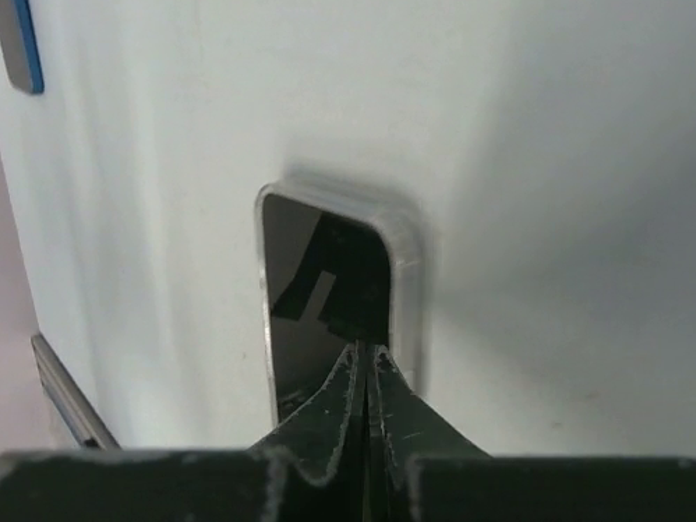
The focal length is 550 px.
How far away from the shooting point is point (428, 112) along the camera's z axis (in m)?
0.15

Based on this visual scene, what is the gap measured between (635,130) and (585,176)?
0.045 feet

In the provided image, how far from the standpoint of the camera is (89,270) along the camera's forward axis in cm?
44.0

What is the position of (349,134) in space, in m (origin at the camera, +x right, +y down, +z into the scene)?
(0.001, -0.039, 0.172)

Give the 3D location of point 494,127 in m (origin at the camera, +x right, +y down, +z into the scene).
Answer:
(0.035, -0.032, 0.132)

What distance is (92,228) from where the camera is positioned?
0.41 m

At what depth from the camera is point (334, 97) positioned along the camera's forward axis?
0.571 ft

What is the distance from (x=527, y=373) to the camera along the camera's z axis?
14.0cm

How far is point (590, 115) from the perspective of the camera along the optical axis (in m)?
0.11

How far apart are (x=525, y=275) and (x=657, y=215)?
1.38 inches

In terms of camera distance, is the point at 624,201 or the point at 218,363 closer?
the point at 624,201

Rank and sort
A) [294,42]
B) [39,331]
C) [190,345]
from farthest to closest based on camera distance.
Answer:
[39,331], [190,345], [294,42]

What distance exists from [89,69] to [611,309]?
1.068ft

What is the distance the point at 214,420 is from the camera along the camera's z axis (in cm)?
31.5

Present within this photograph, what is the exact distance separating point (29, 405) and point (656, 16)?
866mm

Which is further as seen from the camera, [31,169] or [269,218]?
[31,169]

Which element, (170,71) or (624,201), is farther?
(170,71)

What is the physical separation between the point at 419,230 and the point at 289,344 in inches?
3.12

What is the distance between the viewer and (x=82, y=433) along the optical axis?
0.63m

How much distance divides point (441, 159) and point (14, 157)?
0.54 meters

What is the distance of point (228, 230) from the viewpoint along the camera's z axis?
0.25 metres

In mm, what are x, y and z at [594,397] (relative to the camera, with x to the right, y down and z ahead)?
(59, 33, 126)

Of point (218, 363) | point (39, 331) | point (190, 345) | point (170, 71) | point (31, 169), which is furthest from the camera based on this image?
point (39, 331)
